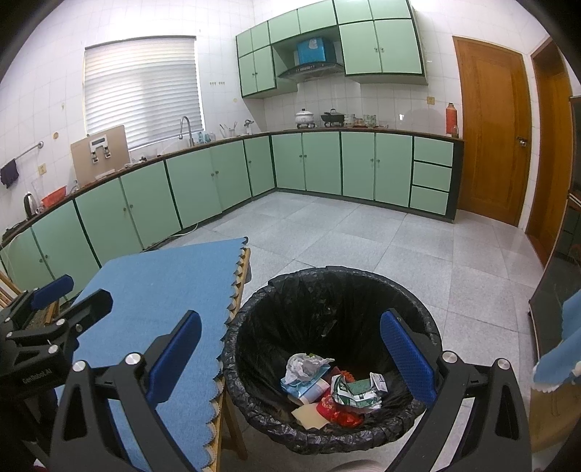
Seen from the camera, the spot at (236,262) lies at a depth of 21.1 in.
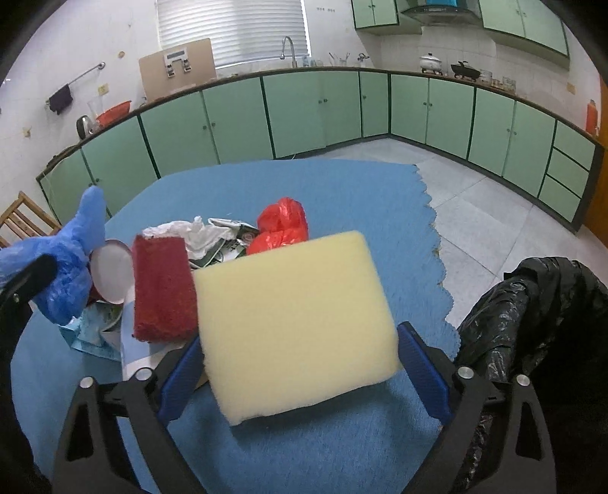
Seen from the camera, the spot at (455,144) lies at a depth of 62.1 in.
